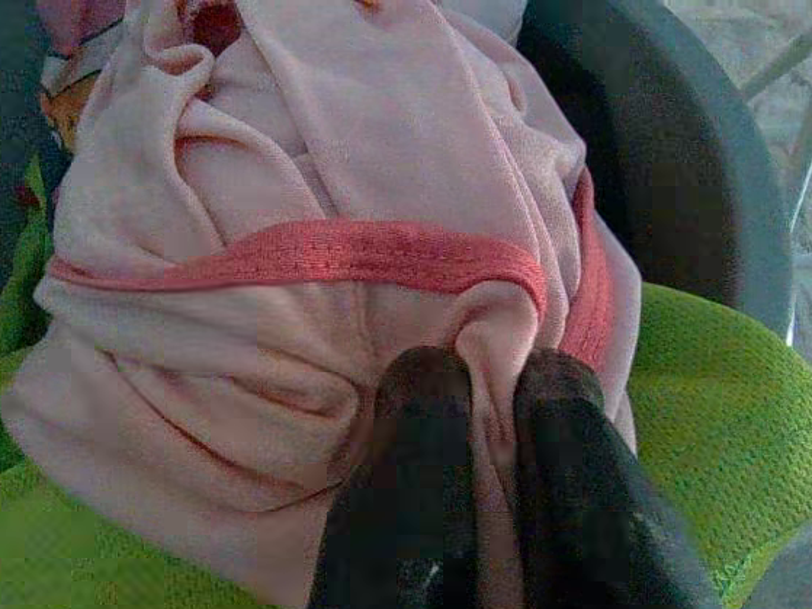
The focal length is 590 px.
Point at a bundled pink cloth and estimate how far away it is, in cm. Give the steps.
Location: (318, 199)
Opposite edges: (56, 212), (624, 387)
Size in pixels = √((624 - 56)² + (387 - 212)²) = 594 px
Real size ≈ 12.0 cm
Distance from the camera = focal length × real size / size in pixels = 590 × 12.0 / 594 = 11.9 cm
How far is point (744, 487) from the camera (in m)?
0.10
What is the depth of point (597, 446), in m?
0.07
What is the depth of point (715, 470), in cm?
9.9
